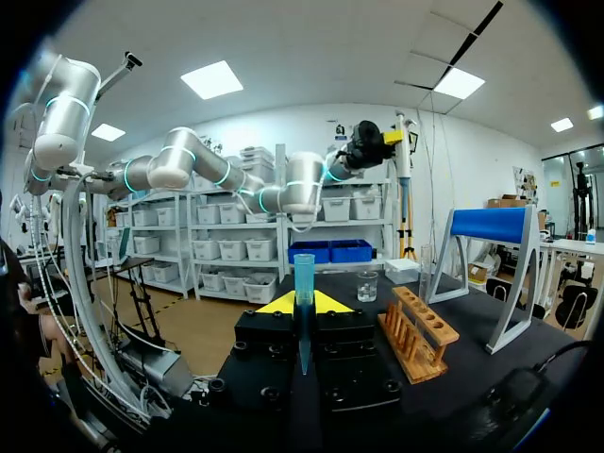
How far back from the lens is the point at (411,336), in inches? 10.4in
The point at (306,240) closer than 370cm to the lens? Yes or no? yes
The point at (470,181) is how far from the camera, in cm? 236.3cm
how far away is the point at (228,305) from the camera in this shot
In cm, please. 206.0cm
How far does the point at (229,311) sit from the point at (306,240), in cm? 129.6cm
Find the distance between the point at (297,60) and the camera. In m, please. 1.617m
